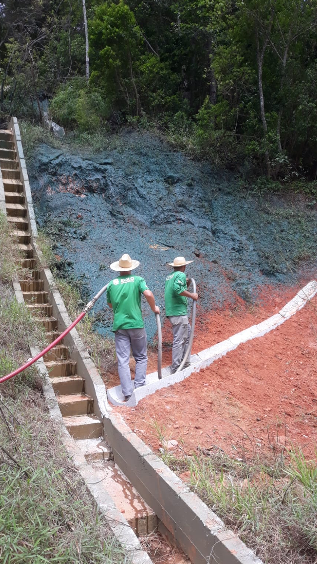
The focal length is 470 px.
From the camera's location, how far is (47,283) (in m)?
7.46

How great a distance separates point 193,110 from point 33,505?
466 inches

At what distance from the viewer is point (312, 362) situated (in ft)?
21.3

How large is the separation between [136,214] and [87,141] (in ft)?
9.56

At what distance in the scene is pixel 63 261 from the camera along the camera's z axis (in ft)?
27.3

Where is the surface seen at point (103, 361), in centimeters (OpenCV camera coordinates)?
(-73, 107, 633)

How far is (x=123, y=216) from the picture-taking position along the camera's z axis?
9.80 meters

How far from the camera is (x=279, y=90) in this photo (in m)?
10.8

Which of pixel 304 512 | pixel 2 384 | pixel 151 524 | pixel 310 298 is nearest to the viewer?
pixel 304 512

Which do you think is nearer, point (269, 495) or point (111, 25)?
point (269, 495)

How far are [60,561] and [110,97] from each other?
11.7 metres

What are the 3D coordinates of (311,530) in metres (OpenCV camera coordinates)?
(0.95, 1.54, 2.91)

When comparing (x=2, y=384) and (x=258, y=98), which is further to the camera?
(x=258, y=98)

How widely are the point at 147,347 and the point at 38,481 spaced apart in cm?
412

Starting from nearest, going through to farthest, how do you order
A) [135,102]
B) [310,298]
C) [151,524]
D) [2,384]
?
1. [151,524]
2. [2,384]
3. [310,298]
4. [135,102]

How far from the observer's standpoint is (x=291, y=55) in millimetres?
10915

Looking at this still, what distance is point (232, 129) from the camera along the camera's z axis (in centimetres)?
1144

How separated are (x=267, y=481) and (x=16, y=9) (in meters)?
19.7

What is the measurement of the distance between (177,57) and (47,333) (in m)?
9.99

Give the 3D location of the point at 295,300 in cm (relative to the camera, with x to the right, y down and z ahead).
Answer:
(236, 32, 812)

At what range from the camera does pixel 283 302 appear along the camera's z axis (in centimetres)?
837

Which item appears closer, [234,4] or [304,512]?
[304,512]

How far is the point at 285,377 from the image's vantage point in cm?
613
